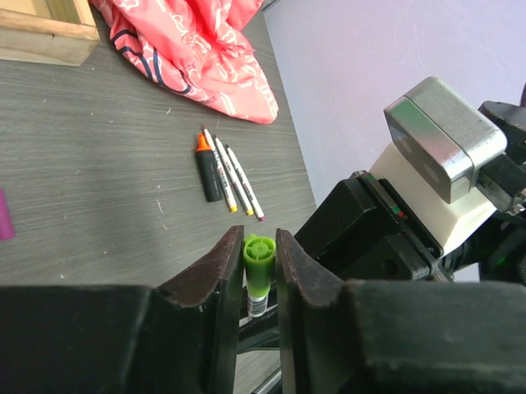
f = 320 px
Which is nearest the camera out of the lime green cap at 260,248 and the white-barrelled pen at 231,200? lime green cap
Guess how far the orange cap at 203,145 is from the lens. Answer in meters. 0.454
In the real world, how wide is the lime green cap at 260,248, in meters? 0.011
